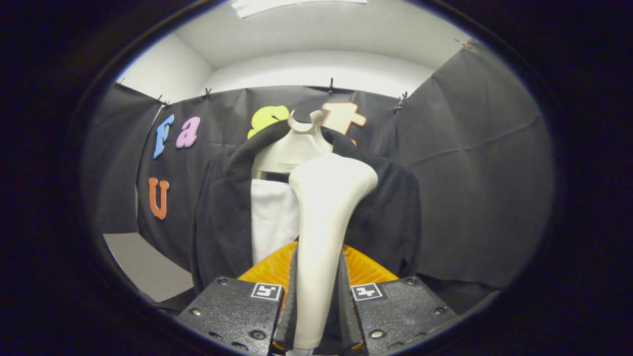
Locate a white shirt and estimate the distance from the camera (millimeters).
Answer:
(271, 222), 185 millimeters

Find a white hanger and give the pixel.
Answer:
(292, 148)

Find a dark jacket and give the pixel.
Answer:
[390, 207]

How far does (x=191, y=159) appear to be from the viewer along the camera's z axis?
1.898 ft

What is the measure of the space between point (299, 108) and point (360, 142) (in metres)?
0.298

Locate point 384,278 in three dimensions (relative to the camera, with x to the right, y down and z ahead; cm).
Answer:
(4.0, 7.1, 7.6)

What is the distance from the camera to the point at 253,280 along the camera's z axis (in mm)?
73

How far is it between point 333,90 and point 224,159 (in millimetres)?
620

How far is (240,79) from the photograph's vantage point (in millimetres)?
679

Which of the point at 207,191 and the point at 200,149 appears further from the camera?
the point at 200,149

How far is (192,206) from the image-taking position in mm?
561

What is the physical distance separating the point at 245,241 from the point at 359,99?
0.716 metres

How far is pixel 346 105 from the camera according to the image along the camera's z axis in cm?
59.0

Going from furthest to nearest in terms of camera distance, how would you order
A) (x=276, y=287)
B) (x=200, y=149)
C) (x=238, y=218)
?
(x=200, y=149) → (x=238, y=218) → (x=276, y=287)

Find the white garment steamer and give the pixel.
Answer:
(326,207)

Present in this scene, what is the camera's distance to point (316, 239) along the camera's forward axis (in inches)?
4.29

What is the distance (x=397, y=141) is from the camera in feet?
1.983

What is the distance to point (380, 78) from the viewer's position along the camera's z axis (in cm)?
66.4

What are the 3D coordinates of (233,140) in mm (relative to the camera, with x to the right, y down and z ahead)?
(-371, -193, 585)

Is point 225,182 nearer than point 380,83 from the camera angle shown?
Yes

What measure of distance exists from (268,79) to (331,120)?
0.500 metres
